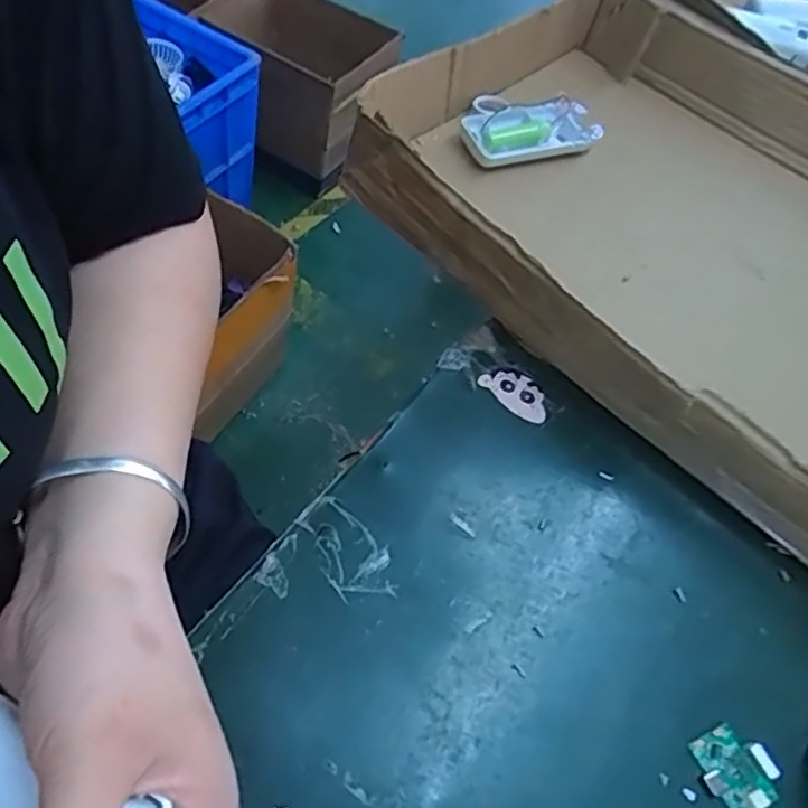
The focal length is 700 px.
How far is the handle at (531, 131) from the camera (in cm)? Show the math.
Edges: (461, 131), (604, 131)
True size ≈ 10.2 cm
Size in the image = 604 − 461 = 143 px
Distance from the camera = focal length × true size / size in the image = 700 × 10.2 / 143 = 49.9 cm
